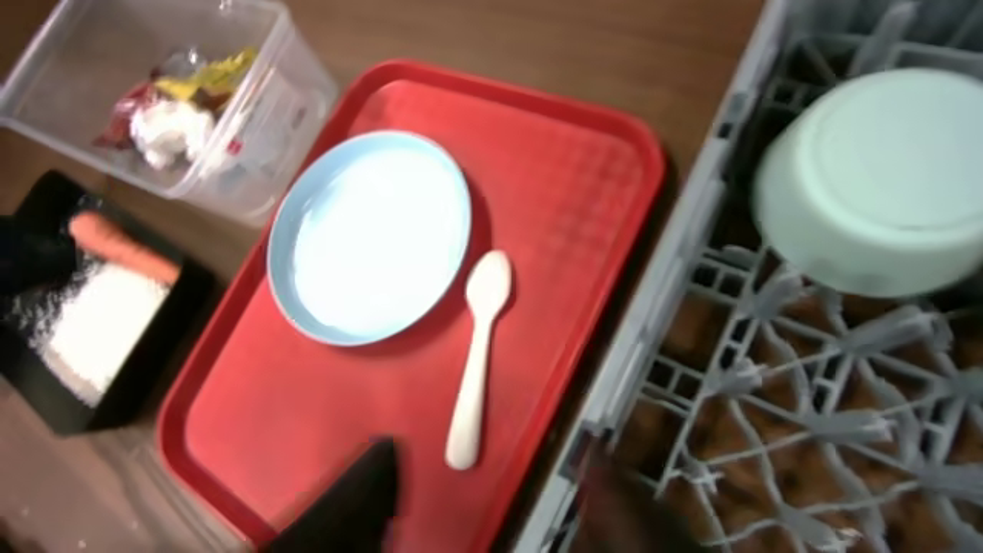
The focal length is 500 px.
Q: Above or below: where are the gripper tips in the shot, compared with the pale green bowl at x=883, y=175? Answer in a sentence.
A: The gripper tips appear below the pale green bowl at x=883, y=175 in the shot.
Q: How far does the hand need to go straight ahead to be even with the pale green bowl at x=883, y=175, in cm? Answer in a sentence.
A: Counting only the direction the gripper points, the pale green bowl at x=883, y=175 is ahead of the jaw tips by 16.2 cm.
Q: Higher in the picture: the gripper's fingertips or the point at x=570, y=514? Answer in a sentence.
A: The gripper's fingertips are higher in the picture.
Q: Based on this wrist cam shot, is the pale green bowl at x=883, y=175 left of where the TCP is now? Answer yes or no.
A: no
